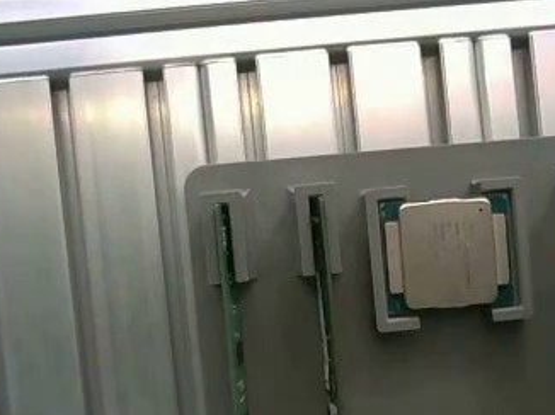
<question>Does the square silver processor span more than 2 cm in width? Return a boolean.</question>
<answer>True</answer>
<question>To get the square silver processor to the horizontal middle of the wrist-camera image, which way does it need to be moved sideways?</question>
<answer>Left</answer>
